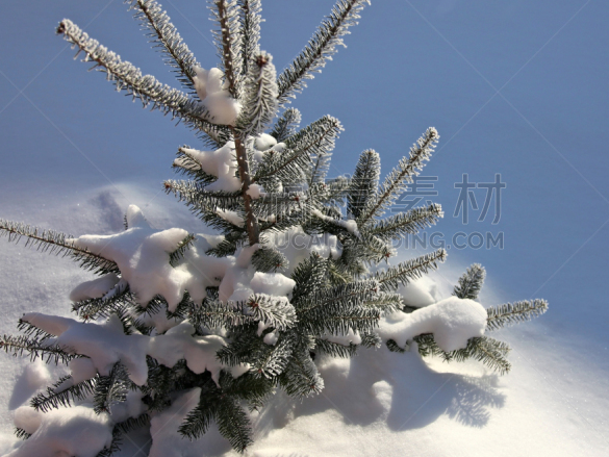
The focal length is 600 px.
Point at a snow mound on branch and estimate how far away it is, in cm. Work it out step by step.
Position in the image: (132, 346)
Opposite edges: (22, 319), (216, 356)
Size in the image = √((216 − 22)² + (356 − 319)²) = 197 px
Real size ≈ 19.4 cm
Distance from the camera = focal length × real size ÷ size in the image = 600 × 19.4 ÷ 197 = 59.1 cm
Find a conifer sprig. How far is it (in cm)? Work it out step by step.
Position in the image: (143, 84)
Opposite edges: (57, 28), (226, 141)
Size in the image = √((226 − 57)² + (141 − 28)²) = 203 px
Real size ≈ 17.6 cm
Distance from the camera = focal length × real size ÷ size in the image = 600 × 17.6 ÷ 203 = 52.0 cm
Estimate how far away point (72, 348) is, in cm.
57.3
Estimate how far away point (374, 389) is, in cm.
69.3
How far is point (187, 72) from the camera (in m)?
0.56
